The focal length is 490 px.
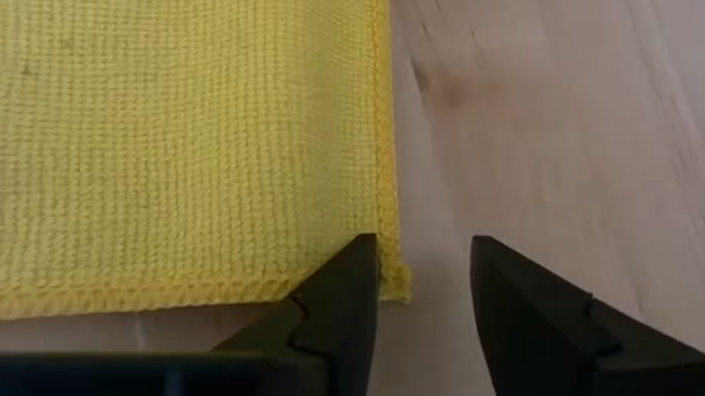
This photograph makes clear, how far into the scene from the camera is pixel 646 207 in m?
0.135

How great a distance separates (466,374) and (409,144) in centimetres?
5.5

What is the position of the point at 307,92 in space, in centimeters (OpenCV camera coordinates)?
(-1.0, -2.4, 11.3)

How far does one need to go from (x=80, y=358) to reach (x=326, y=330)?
1.30 inches

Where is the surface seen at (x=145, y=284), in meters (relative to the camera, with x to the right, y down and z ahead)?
(-0.042, 0.018, 0.103)

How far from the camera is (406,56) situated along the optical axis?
0.406 feet

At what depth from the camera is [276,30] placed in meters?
0.114

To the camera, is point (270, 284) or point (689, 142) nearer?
point (270, 284)

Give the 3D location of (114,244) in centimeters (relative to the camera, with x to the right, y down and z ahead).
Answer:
(-4.9, 0.9, 10.4)

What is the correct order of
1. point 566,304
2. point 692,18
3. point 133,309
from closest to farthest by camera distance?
point 566,304, point 133,309, point 692,18

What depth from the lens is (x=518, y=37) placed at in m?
0.132

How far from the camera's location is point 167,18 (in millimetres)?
115

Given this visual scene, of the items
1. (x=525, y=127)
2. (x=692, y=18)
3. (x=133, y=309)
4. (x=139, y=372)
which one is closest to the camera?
(x=139, y=372)

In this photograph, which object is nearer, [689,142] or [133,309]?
[133,309]

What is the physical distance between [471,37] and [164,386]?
11.8 centimetres

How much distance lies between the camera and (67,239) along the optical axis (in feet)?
0.338

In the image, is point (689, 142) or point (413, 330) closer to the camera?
point (413, 330)

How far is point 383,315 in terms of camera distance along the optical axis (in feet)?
0.360

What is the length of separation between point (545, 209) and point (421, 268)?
39 millimetres

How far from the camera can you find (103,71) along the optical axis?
0.111 metres

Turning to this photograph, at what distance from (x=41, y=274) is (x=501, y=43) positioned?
12.1 cm

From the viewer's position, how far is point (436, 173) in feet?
0.390

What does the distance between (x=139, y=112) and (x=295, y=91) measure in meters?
0.034
